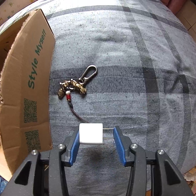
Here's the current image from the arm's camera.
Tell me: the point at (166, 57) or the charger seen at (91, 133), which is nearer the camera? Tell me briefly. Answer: It looks like the charger seen at (91, 133) is nearer.
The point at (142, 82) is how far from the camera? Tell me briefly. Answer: It's 16.0 cm away.
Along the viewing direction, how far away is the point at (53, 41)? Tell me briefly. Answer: Somewhere near 17.8 cm.
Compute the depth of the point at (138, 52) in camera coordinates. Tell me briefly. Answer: Roughly 17.1 cm.
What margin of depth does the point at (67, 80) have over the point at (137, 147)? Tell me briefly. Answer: Close to 9.9 cm.
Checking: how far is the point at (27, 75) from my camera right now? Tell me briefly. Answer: 10.5 cm from the camera.
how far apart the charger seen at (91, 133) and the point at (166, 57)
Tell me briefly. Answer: It comes to 23.4 cm.
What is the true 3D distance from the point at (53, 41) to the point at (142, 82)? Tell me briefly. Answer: About 22.1 cm apart.
